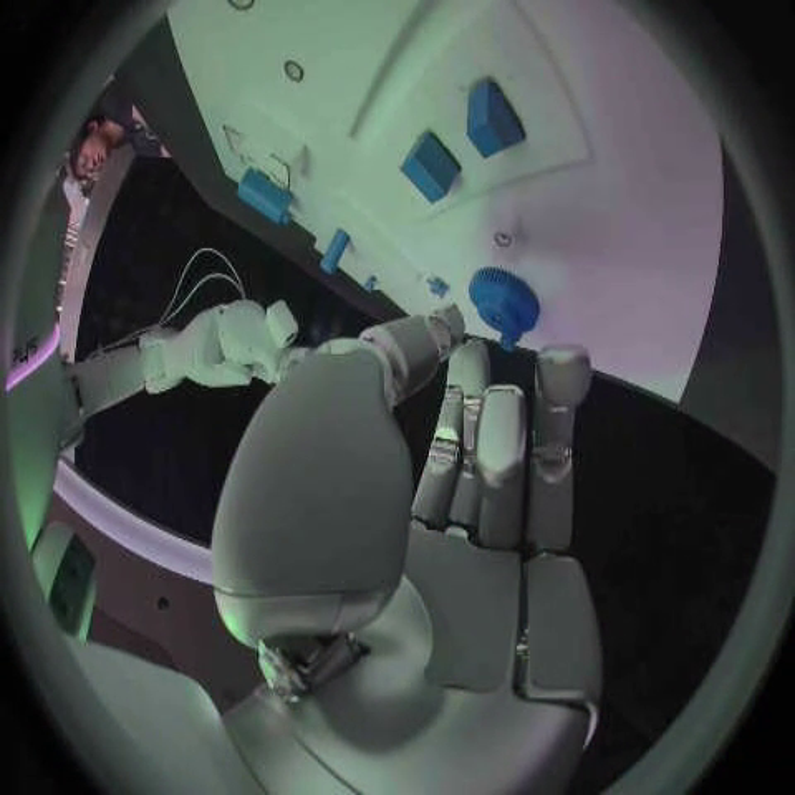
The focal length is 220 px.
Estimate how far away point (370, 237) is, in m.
0.195
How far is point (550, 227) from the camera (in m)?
0.085
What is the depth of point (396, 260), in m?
0.216
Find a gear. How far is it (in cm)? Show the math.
Pixel: (502, 298)
Edges: (478, 269), (528, 331)
Size in pixels = sqrt((528 - 478)**2 + (331 - 269)**2) = 80 px
Physical size ~ 5.6 cm
Distance = focal length * physical size / size in pixels = 220 * 5.6 / 80 = 15.4 cm
